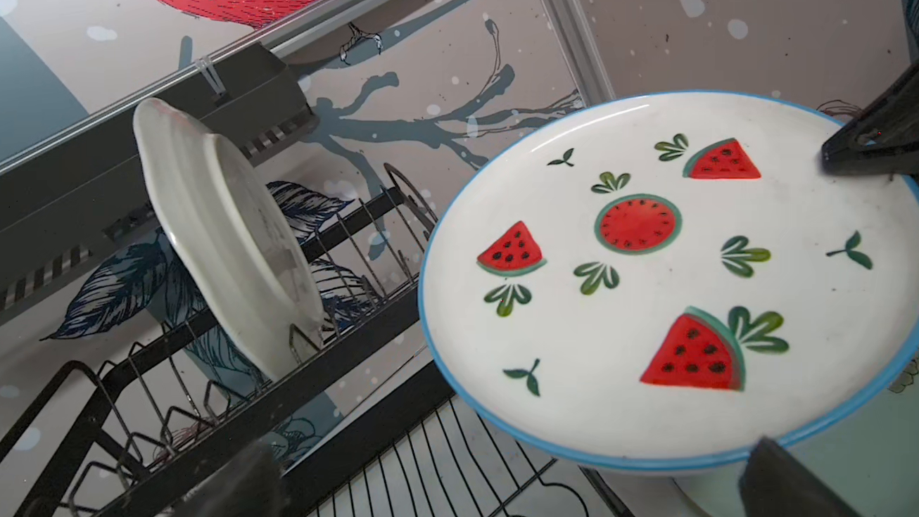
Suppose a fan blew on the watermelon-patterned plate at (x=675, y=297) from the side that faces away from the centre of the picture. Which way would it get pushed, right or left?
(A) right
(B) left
B
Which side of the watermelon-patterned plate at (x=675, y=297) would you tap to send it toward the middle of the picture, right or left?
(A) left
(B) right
B
